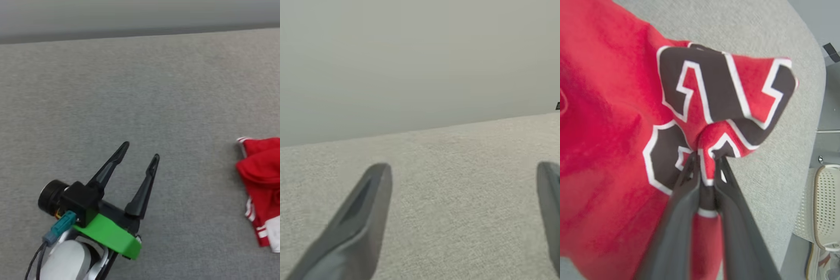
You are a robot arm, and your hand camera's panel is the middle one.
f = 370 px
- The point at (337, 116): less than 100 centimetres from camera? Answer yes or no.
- Yes
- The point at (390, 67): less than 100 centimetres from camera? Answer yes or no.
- Yes
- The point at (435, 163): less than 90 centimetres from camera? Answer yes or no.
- Yes
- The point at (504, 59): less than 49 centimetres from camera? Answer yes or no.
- No
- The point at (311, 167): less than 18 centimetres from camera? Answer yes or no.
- No
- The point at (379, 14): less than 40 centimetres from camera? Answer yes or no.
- No
